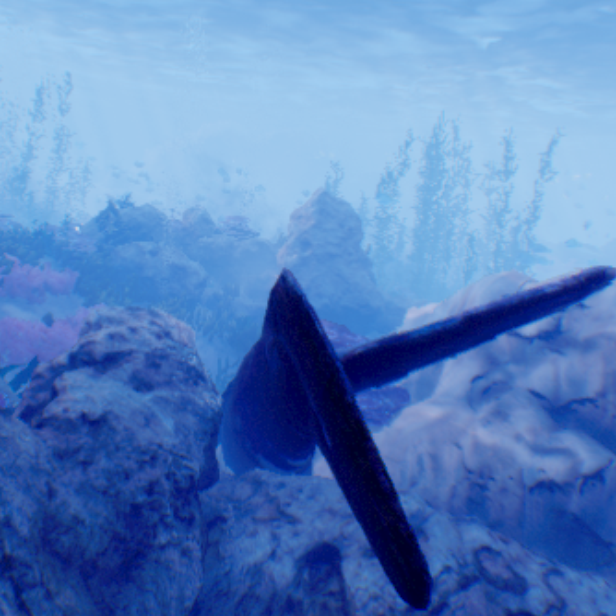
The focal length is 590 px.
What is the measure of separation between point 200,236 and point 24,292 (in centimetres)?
647

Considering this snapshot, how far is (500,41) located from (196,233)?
18.4m

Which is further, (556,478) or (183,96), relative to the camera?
(183,96)

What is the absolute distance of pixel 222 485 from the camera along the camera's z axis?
7.30m

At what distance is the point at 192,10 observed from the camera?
1087 inches

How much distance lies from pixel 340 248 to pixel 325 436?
520 inches

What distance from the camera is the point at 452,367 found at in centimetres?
964

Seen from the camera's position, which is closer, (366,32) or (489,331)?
(489,331)

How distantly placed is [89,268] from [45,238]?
235 centimetres

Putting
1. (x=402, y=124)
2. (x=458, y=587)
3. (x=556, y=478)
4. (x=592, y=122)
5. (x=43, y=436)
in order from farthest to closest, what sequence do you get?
(x=402, y=124) → (x=592, y=122) → (x=556, y=478) → (x=458, y=587) → (x=43, y=436)

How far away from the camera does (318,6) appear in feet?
81.7

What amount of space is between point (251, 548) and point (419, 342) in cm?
302

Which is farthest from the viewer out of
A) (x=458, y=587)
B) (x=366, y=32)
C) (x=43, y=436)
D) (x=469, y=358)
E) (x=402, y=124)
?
(x=402, y=124)

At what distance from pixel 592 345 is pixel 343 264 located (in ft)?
29.9

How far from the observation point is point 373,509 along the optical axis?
344 cm

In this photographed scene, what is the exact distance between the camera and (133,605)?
16.8 feet

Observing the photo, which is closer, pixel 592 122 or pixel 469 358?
pixel 469 358

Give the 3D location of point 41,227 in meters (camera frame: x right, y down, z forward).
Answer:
(-7.52, -2.26, 15.56)

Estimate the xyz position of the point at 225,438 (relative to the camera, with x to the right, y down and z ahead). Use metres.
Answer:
(-1.34, 1.93, 9.47)

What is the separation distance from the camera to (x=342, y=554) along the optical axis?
613 centimetres

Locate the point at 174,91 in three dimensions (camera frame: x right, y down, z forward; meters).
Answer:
(-14.76, -23.91, 60.62)

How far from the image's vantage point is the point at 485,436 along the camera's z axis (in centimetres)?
816

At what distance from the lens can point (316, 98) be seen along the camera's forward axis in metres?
52.6
